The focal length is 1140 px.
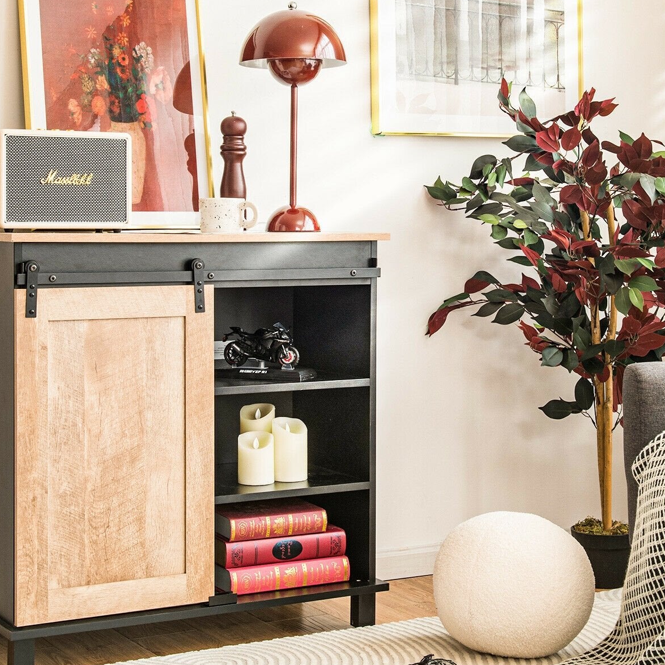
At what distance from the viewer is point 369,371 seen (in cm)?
263

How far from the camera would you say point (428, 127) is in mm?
3052

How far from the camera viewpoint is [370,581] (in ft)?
8.61

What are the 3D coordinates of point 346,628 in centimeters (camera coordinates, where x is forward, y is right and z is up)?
(263, 3, -68)

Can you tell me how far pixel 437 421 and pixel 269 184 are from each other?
0.81m

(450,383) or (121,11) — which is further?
(450,383)

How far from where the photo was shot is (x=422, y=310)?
3.09 metres

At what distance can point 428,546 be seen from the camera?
3.13 meters

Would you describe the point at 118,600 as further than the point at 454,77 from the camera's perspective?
No

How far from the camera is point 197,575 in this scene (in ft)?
7.94

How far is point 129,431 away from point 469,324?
3.84 feet

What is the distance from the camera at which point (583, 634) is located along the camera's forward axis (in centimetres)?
251

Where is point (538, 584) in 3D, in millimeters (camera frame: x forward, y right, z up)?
(2214, 397, -484)

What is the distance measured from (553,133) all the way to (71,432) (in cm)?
140

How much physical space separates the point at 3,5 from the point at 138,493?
1146 millimetres

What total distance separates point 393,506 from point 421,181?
2.88 ft

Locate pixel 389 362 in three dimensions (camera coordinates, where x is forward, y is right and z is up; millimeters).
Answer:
(3058, 152, -79)

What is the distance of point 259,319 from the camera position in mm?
2860

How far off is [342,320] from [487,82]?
882 mm

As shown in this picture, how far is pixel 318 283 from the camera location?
2.55 meters
